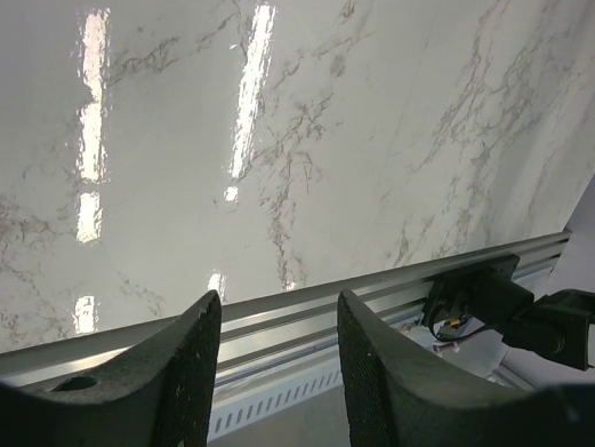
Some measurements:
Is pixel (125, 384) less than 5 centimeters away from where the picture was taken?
No.

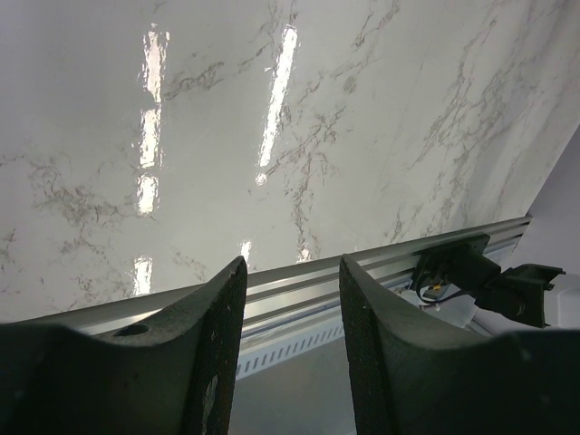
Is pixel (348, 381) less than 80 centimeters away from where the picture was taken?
Yes.

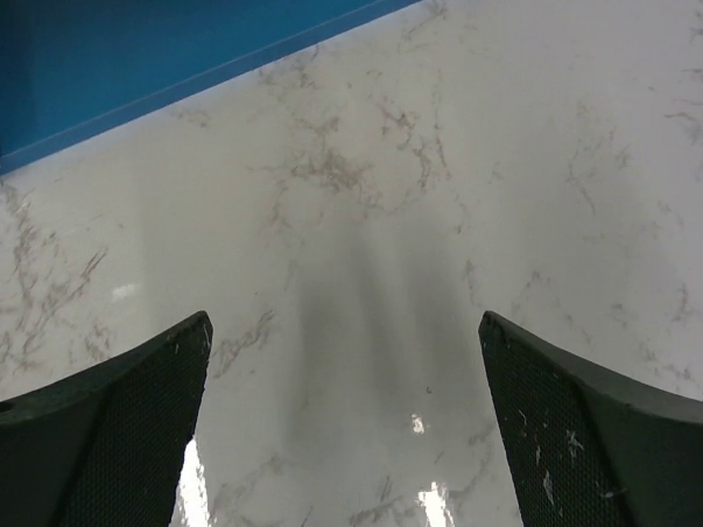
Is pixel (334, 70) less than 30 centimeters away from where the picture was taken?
Yes.

